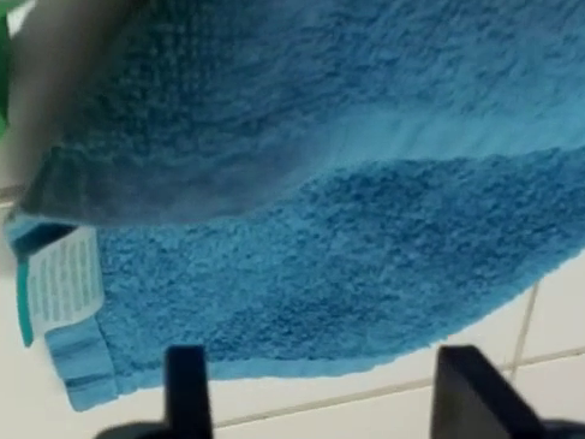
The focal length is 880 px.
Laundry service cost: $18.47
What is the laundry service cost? The laundry service costs $18.47.
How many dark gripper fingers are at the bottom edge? There are two dark gripper fingers.
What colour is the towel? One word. Blue
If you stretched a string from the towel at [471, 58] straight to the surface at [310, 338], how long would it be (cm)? Around 10.1 centimetres.
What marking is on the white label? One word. Text
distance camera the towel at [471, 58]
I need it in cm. Around 19.2 centimetres.
